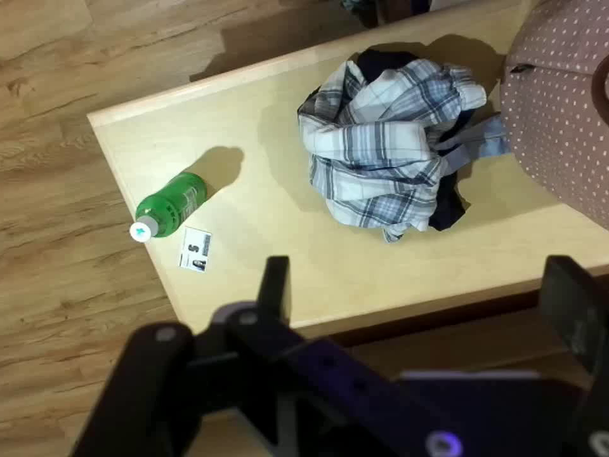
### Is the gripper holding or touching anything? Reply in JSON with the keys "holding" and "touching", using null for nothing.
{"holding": null, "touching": null}

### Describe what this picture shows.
A light wooden surface above a wood-look floor holds a green bottle, a small printed card, a crumpled plaid cloth and a dotted bag-like item, with dark gripper parts in the foreground.

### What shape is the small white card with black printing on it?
The card is rectangular.

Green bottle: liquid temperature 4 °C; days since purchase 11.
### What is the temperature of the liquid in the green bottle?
4 °C

### Distance between pixel column 22, row 422 and the crumpled white-and-grey plaid cloth at column 377, row 149 please
(in metres) Round it. Digits only.
1.81

